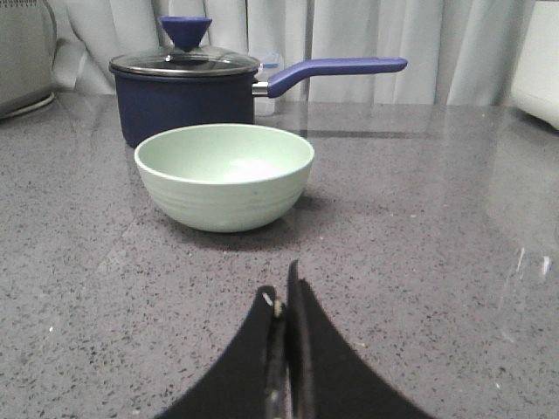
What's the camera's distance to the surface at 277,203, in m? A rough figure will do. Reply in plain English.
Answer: Roughly 0.29 meters.
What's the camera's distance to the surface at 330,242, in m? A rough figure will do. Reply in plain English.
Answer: Roughly 0.31 meters.
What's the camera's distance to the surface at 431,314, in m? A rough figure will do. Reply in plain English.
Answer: Roughly 0.24 meters.
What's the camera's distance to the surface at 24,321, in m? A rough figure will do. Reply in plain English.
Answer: Roughly 0.23 meters.
